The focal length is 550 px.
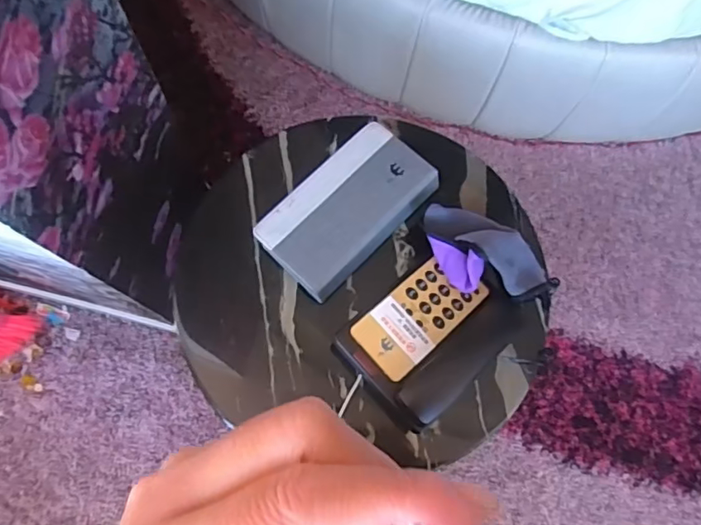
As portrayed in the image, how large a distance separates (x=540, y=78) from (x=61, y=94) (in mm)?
910

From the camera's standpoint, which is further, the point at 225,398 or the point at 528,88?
the point at 528,88

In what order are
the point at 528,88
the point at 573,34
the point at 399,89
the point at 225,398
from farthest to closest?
the point at 399,89 → the point at 528,88 → the point at 573,34 → the point at 225,398

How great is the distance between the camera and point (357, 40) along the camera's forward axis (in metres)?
1.21

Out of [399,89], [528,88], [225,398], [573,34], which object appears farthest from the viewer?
[399,89]

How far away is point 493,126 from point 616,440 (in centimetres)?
76.4

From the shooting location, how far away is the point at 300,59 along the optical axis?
1.36 metres

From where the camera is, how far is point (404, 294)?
2.198ft

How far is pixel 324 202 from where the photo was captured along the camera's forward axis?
706 mm

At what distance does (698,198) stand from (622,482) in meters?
0.71

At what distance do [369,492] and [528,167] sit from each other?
4.397ft

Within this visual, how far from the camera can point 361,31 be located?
117.5cm

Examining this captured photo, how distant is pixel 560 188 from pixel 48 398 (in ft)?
4.06

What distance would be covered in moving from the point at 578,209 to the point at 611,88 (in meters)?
0.31

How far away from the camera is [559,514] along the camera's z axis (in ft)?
3.71

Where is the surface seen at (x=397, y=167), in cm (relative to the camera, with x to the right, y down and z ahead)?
(6.2, -12.6, 72.4)

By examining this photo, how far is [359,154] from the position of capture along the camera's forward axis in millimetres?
737

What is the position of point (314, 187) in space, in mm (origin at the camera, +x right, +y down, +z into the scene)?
(-46, -99, 719)

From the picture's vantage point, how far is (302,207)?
0.70 m

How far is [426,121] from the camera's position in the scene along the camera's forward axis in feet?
4.40

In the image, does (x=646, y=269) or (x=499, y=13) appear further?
(x=646, y=269)

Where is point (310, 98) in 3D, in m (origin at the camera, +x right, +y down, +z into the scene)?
(-0.098, -0.405, 1.360)

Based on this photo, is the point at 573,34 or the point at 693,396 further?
the point at 693,396
